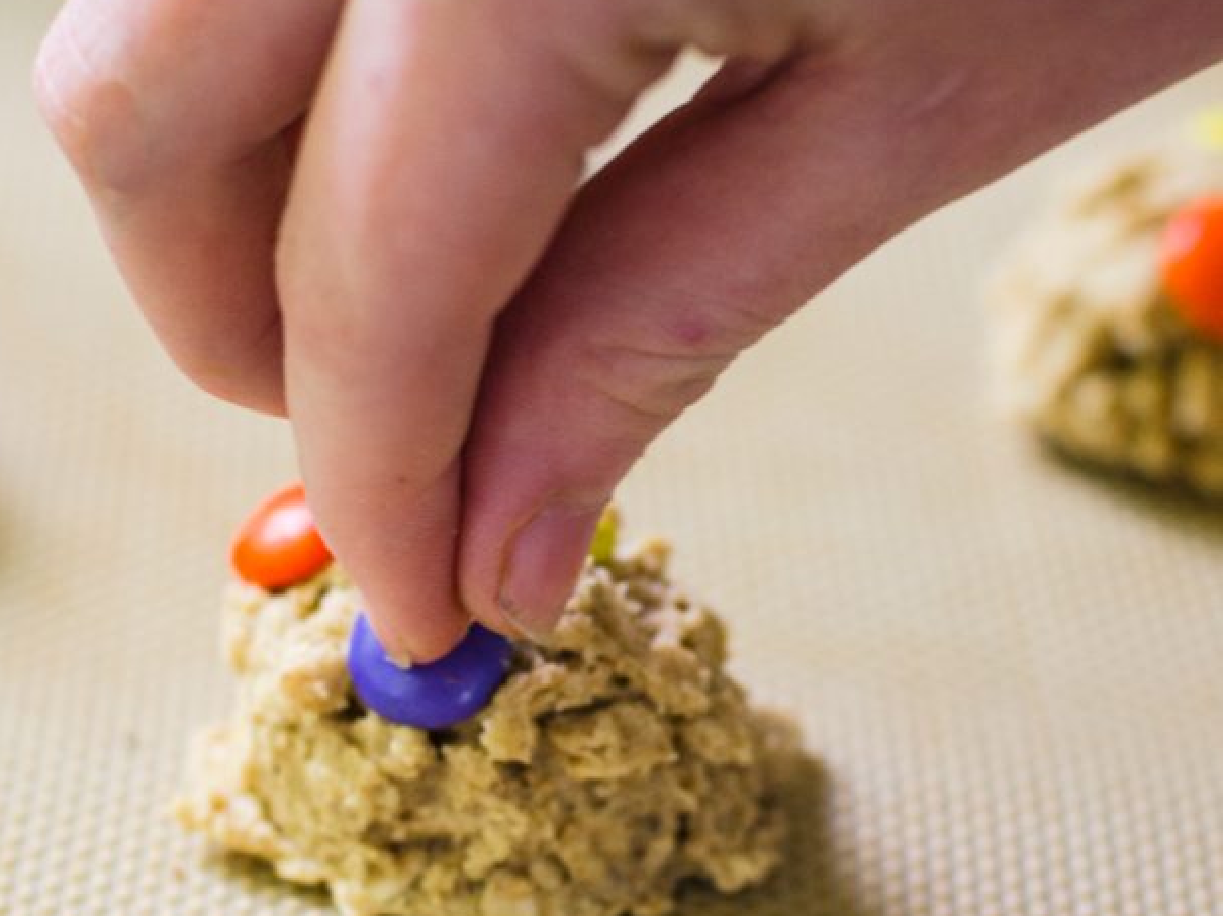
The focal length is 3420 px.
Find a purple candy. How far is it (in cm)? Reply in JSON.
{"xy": [429, 680], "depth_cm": 29.3}
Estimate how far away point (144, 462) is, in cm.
37.3
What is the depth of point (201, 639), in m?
0.343
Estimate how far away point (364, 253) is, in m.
0.222
